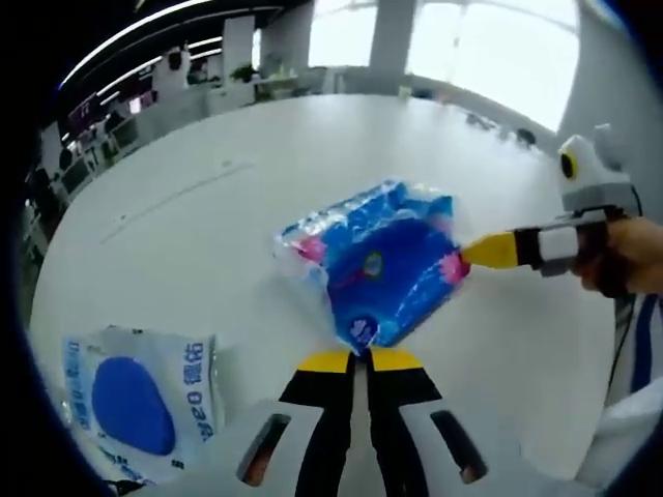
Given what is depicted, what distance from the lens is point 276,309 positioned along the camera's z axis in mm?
147

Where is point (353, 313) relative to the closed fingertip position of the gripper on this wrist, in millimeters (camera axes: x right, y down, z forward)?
(3, -16, 3)

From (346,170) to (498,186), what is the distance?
0.275 metres

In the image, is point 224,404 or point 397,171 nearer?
point 224,404

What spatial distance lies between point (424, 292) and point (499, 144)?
30.21 inches

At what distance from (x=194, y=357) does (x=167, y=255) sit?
131 mm

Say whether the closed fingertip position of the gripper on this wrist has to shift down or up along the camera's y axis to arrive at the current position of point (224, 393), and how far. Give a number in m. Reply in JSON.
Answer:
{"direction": "down", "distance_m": 0.038}

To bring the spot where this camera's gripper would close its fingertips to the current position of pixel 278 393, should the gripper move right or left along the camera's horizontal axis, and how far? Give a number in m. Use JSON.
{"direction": "left", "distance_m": 0.043}

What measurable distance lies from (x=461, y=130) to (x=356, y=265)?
691 mm

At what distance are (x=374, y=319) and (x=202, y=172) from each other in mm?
335

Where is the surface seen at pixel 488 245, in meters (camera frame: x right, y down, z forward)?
(0.103, -0.007, 0.146)

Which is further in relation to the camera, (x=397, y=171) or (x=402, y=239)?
(x=397, y=171)

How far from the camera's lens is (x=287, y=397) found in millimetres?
67

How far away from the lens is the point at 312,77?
2060 mm

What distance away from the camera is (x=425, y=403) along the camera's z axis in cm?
6.2

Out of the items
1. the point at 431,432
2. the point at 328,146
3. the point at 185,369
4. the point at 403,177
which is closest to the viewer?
the point at 431,432

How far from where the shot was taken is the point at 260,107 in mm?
589

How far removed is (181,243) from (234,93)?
3.062m

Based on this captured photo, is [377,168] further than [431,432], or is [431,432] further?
[377,168]

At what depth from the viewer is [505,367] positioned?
124 millimetres

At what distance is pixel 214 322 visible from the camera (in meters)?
0.132

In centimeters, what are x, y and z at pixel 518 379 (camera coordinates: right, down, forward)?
(13.0, 9.8, 11.6)

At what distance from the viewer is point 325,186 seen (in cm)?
25.2

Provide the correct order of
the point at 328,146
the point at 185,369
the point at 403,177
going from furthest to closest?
the point at 328,146 → the point at 403,177 → the point at 185,369

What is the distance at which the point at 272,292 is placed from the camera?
0.155 m

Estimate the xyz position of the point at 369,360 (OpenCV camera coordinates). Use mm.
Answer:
(8, 52, 99)

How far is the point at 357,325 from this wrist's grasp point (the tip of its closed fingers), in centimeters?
1.1
